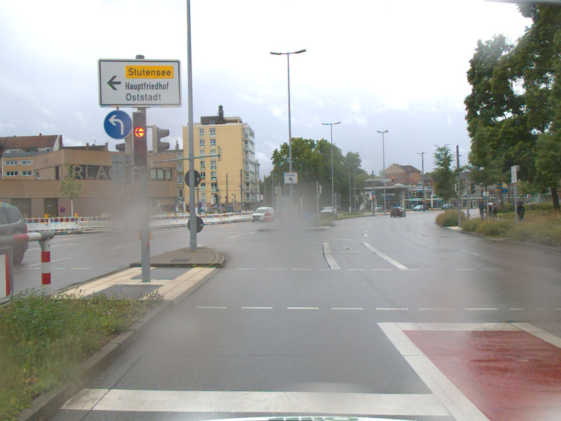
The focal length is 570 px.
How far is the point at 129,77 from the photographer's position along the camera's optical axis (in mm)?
11852

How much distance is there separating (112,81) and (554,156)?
636 inches

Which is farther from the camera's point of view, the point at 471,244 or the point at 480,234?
the point at 480,234

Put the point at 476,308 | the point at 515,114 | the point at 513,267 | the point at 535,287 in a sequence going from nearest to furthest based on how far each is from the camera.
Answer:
the point at 476,308 < the point at 535,287 < the point at 513,267 < the point at 515,114

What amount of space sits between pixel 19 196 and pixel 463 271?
49382 millimetres

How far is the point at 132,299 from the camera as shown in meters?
8.90

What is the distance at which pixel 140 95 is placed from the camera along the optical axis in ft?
39.0

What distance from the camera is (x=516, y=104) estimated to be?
47.7 m

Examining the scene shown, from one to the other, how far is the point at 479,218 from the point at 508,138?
1479cm

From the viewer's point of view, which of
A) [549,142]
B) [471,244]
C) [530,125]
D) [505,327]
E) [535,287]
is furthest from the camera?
[530,125]

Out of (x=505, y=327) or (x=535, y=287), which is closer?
(x=505, y=327)

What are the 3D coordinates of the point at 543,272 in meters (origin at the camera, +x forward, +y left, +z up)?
(13.62, -6.33, -1.42)

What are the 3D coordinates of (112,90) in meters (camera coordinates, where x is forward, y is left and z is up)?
(11.81, 3.51, 2.39)

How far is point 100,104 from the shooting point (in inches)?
466

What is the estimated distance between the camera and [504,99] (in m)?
48.7

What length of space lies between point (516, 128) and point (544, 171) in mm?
26767

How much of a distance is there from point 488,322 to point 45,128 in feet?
29.6

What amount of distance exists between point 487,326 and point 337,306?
2416 mm

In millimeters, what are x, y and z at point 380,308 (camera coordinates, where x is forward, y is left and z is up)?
(8869, -1562, -1467)

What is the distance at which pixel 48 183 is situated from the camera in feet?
183

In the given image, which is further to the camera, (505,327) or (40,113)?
(40,113)

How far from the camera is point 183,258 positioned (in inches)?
648

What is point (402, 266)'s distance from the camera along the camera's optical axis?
15410 mm
